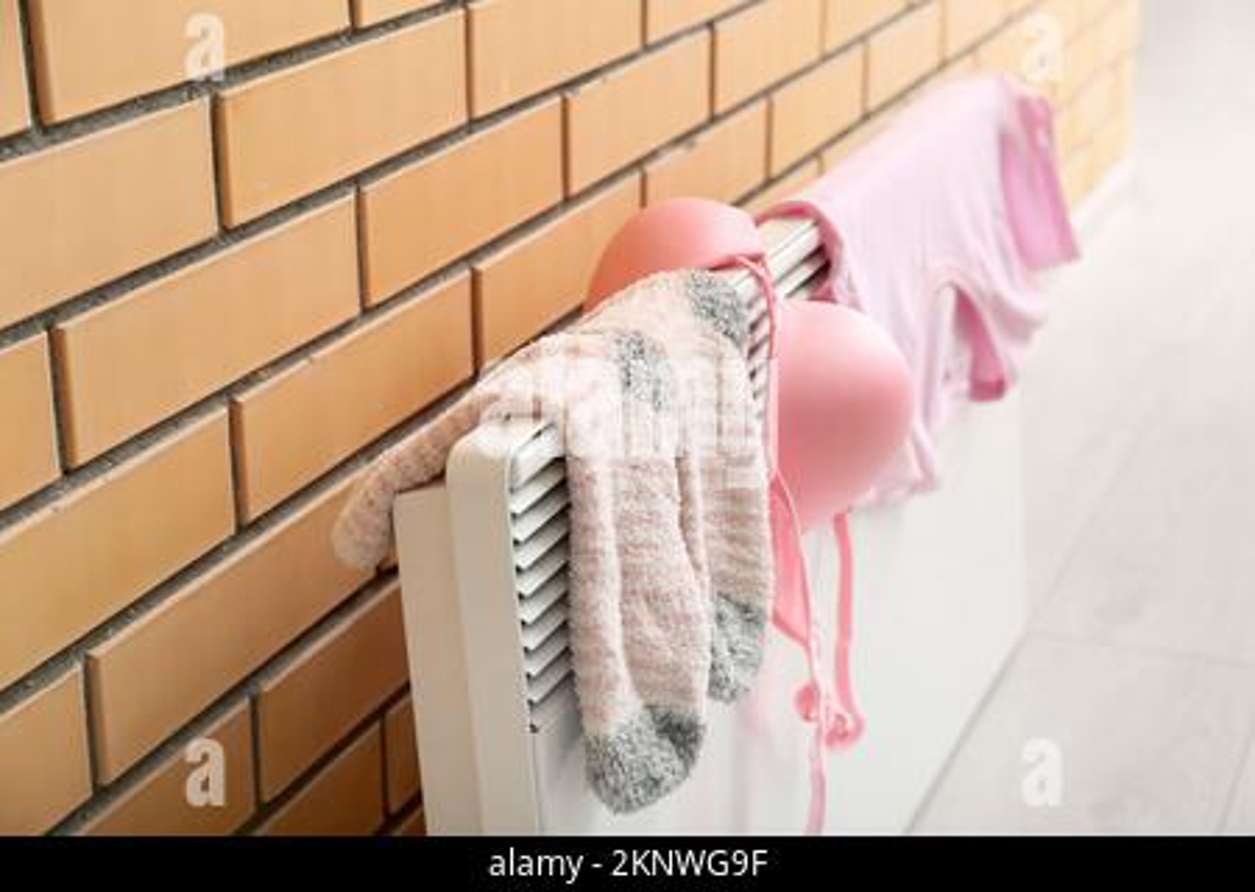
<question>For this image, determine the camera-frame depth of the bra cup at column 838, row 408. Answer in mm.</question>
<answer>1989 millimeters</answer>
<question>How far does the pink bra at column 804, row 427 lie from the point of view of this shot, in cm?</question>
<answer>199.5 centimeters</answer>
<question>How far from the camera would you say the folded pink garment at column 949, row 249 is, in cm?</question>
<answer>232.2 centimeters</answer>
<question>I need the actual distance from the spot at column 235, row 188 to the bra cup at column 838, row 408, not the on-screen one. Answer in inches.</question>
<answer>16.4 inches</answer>
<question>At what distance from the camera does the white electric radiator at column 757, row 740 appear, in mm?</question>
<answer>2163 millimeters</answer>
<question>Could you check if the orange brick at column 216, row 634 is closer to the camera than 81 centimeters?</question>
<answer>no</answer>
